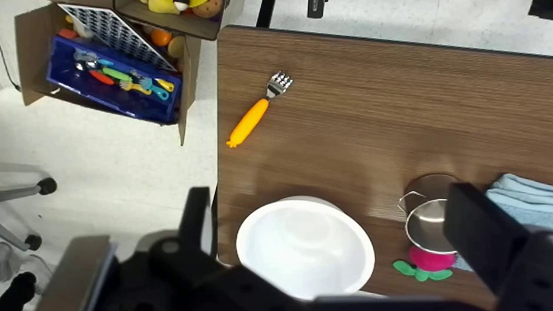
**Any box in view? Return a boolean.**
true

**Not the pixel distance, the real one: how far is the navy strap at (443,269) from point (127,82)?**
I don't see any navy strap in this image.

